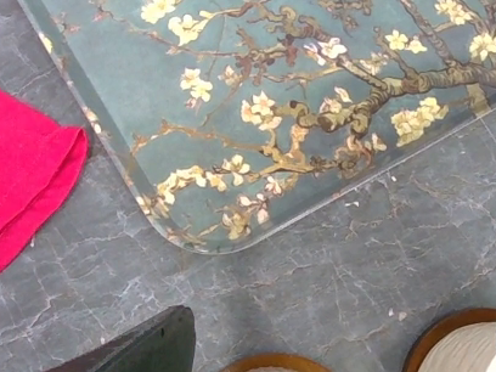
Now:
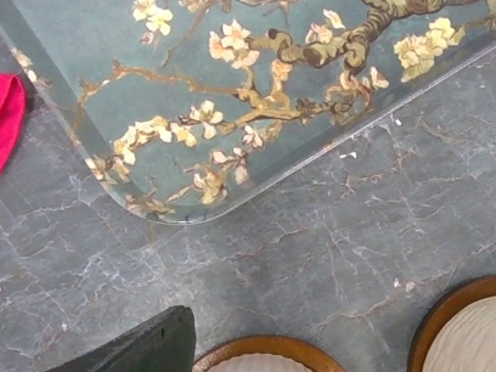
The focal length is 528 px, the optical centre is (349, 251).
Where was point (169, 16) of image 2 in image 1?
[210, 87]
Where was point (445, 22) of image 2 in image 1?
[432, 100]
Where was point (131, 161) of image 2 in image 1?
[171, 201]
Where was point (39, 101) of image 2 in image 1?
[98, 149]
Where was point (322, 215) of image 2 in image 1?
[329, 253]
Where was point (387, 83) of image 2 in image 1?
[385, 146]
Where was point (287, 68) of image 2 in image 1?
[304, 132]
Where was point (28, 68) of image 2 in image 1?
[95, 122]
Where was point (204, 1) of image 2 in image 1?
[239, 77]
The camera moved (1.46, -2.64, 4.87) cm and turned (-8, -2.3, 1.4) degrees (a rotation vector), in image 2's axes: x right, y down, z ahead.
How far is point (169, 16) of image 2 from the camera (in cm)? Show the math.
Same point in image 1: (210, 87)
Lens distortion: small
With the camera's turn undone = (210, 87) rotated by (8, 2.3, -1.4) degrees = (220, 8)
Shift in x = 220 - 169 = 51 px
Pixels from centre = 220 - 349 = -129 px
Depth = (focal length · move right - pixels from centre · move ahead) / shift = (528 · 1.46 - (-129) · 4.87) / 51 = (770.88 - (-628.23)) / 51 = 1399.11 / 51 = 27.4 cm
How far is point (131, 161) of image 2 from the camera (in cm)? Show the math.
Same point in image 1: (171, 201)
Lens distortion: small
With the camera's turn undone = (171, 201) rotated by (8, 2.3, -1.4) degrees = (189, 130)
Shift in x = 189 - 131 = 58 px
Pixels from centre = 189 - 349 = -160 px
Depth = (focal length · move right - pixels from centre · move ahead) / shift = (528 · 1.46 - (-160) · 4.87) / 58 = (770.88 - (-779.2)) / 58 = 1550.08 / 58 = 26.7 cm
